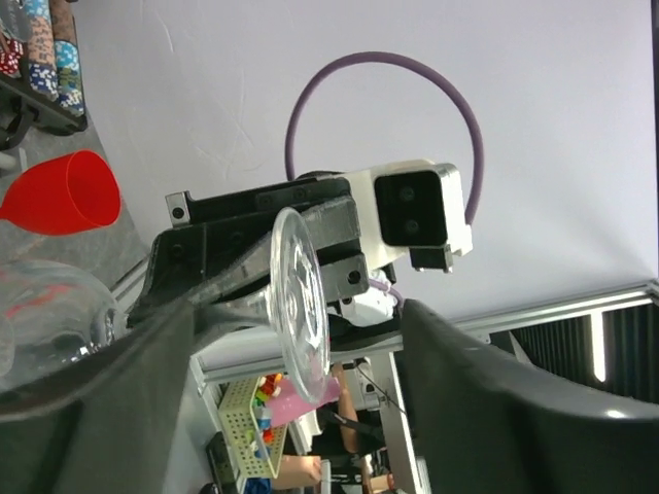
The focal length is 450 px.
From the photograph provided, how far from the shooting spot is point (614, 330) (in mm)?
3081

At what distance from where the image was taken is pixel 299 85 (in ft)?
2.51

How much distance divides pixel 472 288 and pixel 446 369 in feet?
2.70

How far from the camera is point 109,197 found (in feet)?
1.54

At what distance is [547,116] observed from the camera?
76.1 centimetres

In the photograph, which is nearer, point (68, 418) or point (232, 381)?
point (68, 418)

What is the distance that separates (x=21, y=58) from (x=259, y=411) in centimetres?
79.6

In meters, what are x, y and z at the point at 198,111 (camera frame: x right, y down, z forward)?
(-0.235, -0.242, 0.783)

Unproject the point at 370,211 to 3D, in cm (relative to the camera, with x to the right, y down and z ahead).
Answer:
(2.3, -2.1, 26.0)

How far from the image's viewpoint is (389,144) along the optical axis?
0.79m

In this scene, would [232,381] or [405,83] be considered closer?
[405,83]

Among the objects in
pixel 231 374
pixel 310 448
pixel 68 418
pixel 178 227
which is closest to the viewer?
pixel 68 418

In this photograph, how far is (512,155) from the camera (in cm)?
78.4

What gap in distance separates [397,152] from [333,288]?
0.60 meters

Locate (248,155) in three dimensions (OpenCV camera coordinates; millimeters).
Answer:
(-148, -166, 805)

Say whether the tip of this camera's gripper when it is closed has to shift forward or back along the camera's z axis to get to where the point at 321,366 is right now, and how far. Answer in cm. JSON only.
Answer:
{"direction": "forward", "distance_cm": 2.6}

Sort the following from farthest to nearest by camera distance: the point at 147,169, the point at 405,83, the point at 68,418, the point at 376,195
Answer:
the point at 147,169, the point at 405,83, the point at 376,195, the point at 68,418

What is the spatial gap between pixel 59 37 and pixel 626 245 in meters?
0.99

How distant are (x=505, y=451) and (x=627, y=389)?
3642mm

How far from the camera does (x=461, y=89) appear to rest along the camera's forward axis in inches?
29.58

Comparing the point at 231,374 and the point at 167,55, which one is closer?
the point at 167,55

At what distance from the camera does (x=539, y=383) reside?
0.08 meters

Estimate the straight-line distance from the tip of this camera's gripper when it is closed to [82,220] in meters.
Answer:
0.35

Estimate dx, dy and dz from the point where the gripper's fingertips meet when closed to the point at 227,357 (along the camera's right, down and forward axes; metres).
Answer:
(-0.212, 0.220, 0.799)

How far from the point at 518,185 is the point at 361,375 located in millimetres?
603

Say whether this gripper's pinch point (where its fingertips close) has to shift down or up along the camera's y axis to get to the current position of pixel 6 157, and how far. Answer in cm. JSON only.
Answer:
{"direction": "up", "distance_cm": 12.6}

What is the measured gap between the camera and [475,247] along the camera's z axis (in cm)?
84.5
